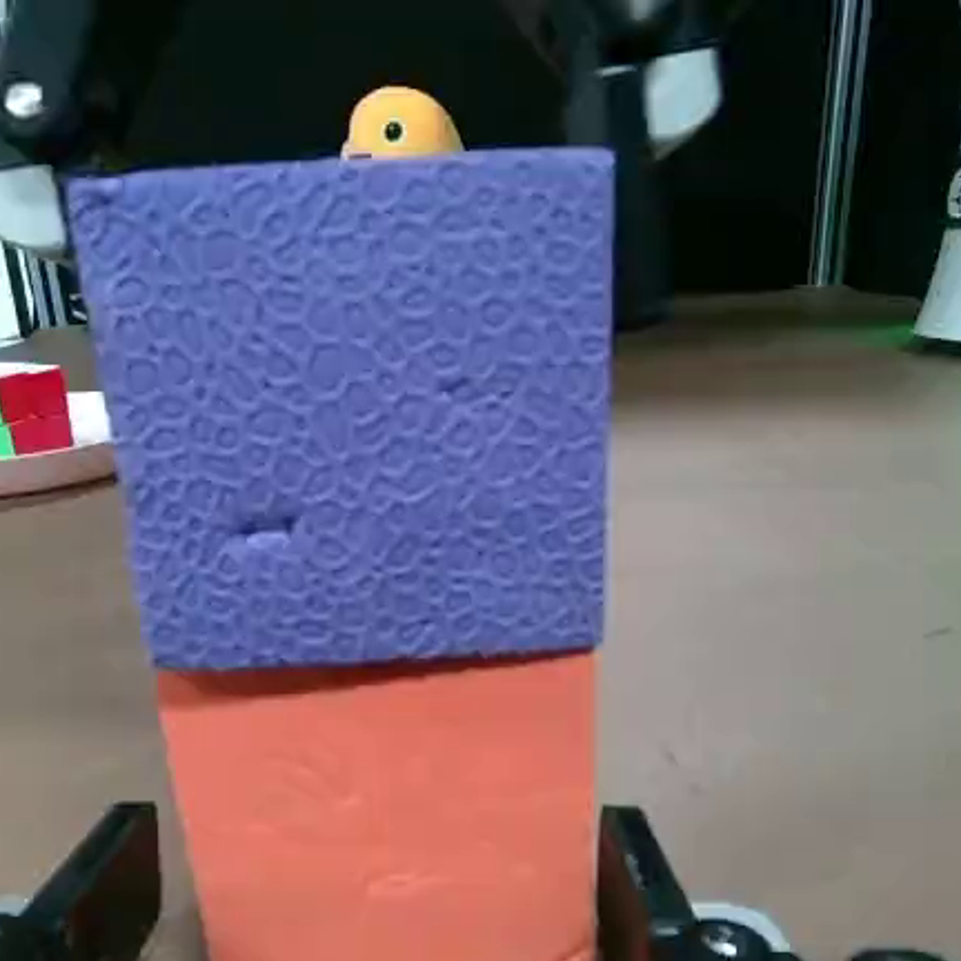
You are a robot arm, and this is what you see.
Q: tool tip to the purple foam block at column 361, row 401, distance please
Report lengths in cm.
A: 8.4 centimeters
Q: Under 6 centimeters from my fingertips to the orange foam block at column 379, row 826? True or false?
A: true
